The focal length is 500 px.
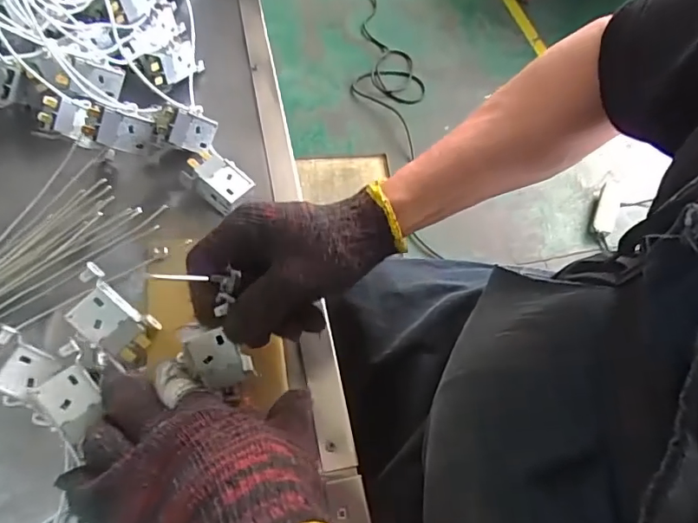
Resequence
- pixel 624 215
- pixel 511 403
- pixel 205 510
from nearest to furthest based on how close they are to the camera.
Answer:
pixel 205 510 → pixel 511 403 → pixel 624 215

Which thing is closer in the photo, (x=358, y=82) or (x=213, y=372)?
(x=213, y=372)

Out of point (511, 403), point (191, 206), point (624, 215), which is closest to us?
point (511, 403)

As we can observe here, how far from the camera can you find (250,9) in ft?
1.920

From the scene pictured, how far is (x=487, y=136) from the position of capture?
33.9 cm

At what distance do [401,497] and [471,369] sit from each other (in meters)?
0.136

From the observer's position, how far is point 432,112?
1585mm

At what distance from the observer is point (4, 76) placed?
17.11 inches

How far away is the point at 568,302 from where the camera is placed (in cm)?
32.7

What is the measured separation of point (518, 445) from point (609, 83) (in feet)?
0.747

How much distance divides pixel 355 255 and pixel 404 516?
0.224 metres

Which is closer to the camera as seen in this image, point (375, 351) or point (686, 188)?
point (686, 188)

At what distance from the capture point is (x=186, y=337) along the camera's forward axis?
0.314m

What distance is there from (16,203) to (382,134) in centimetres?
119.4

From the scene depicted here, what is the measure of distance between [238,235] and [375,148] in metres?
1.274

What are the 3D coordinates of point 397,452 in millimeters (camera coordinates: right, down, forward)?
(41, 163, 421)

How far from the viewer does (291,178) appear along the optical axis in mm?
488

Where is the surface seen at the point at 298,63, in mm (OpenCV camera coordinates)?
(-180, -710, 1775)

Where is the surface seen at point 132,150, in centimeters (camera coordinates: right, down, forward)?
(-17.8, -9.2, 40.8)

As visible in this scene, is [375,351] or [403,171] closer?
[403,171]

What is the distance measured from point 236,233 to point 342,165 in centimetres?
116.1

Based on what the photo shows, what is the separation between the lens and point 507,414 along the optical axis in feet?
0.952

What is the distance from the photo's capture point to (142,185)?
1.543 feet
